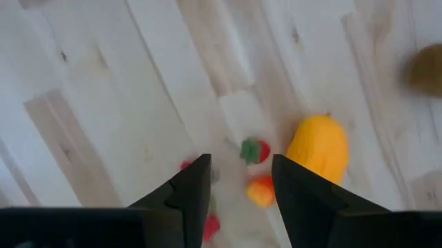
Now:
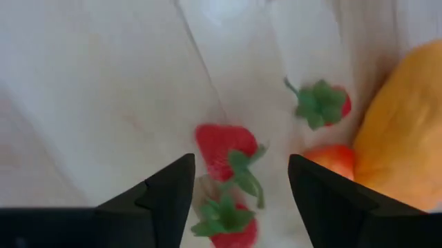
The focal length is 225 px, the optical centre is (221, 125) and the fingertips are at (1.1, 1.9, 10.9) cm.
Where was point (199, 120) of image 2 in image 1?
[183, 157]
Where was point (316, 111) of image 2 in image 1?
[249, 154]
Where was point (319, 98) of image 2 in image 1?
[250, 146]
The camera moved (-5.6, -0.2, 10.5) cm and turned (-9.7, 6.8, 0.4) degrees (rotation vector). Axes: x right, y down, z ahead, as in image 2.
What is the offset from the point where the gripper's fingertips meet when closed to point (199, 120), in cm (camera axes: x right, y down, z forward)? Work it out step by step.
Match in image 1: (183, 157)
Lens distortion: small
Corrected for the turn = (183, 157) rotated by (9.7, -6.8, -0.4) degrees = (155, 119)
Disparity in x = 155 - 199 = -44 px
Pixels from centre = 155 - 221 = -66 px
Depth = (focal length * move right - pixels from centre * move ahead) / disparity = (225 * (-5.6) - (-66) * 10.5) / (-44) = (-1260 - (-693)) / (-44) = -567 / (-44) = 12.9 cm
Right of the camera = (x - centre x) * depth / focal length = (199 - 221) * 12.9 / 225 = -1.3 cm
Down from the camera = (y - centre y) * depth / focal length = (120 - 125) * 12.9 / 225 = -0.3 cm
From the fingertips = (right, down, depth) - fingertips = (-1.3, -0.3, 12.9) - (1.1, 1.9, 10.9) = (-2.4, -2.2, 2.0) cm
Between the fingers? no
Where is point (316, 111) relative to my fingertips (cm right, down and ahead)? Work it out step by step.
Match in image 1: (249, 154)
Lens distortion: small
Corrected for the turn = (249, 154) rotated by (9.7, -6.8, -0.4) degrees = (222, 116)
Disparity in x = 222 - 316 = -94 px
Pixels from centre = 222 - 221 = 1 px
Depth = (focal length * move right - pixels from centre * move ahead) / disparity = (225 * (-5.6) - 1 * 10.5) / (-94) = (-1260 - 10.5) / (-94) = -1270.5 / (-94) = 13.5 cm
Right of the camera = (x - centre x) * depth / focal length = (316 - 221) * 13.5 / 225 = 5.7 cm
Down from the camera = (y - centre y) * depth / focal length = (111 - 125) * 13.5 / 225 = -0.8 cm
From the fingertips = (right, down, depth) - fingertips = (5.7, -0.8, 13.5) - (1.1, 1.9, 10.9) = (4.6, -2.7, 2.6) cm
Between the fingers? no
